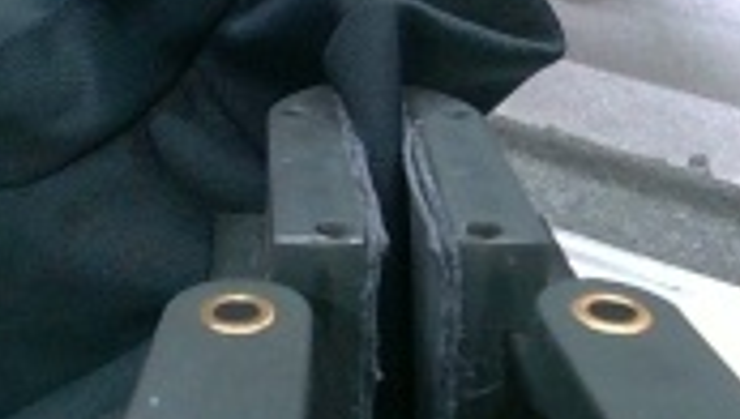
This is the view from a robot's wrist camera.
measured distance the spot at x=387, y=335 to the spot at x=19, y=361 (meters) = 0.08
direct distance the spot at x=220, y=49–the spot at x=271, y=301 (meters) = 0.07
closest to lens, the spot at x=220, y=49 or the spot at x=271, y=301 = spot at x=271, y=301
